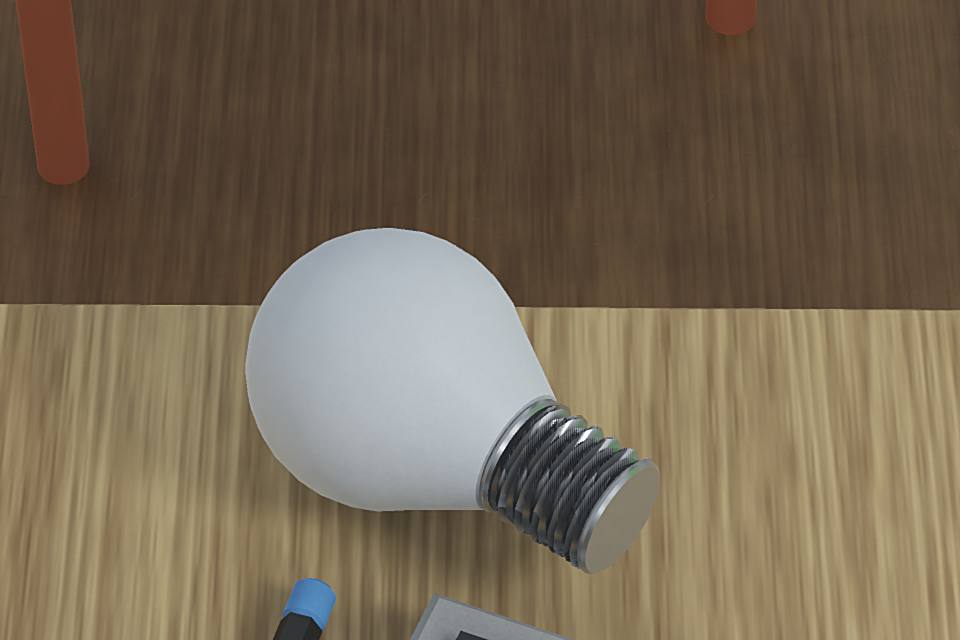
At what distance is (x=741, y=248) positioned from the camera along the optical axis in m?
1.980

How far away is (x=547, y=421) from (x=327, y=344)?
0.045 m

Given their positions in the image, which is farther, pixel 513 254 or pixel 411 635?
pixel 513 254

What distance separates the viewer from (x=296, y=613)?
28.81 inches

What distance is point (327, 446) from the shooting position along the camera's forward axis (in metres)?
0.724

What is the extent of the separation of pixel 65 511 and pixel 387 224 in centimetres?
123.6

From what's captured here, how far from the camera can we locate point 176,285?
1963mm

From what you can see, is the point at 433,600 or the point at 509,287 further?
the point at 509,287

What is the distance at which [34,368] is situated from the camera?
0.781 metres

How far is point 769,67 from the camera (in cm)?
206.5

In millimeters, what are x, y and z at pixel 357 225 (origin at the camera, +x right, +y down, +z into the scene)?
(-65, -50, 1990)

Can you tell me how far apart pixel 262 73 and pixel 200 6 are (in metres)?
0.063

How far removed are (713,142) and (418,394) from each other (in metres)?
1.322

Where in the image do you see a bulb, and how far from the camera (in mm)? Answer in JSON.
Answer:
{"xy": [432, 398], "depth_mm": 718}

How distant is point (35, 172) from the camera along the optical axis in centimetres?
201.3

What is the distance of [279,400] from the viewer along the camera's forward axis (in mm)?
727

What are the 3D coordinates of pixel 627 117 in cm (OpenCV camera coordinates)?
(8.0, -11.0, 204.0)
